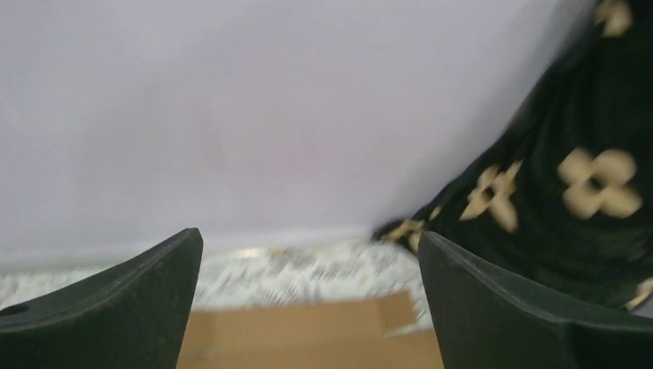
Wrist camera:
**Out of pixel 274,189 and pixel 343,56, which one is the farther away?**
pixel 274,189

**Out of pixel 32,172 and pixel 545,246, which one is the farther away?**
pixel 545,246

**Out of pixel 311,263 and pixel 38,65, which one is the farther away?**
pixel 311,263

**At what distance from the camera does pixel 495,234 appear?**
63.4 centimeters, roughly.

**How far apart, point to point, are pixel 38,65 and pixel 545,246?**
~70.4 centimeters

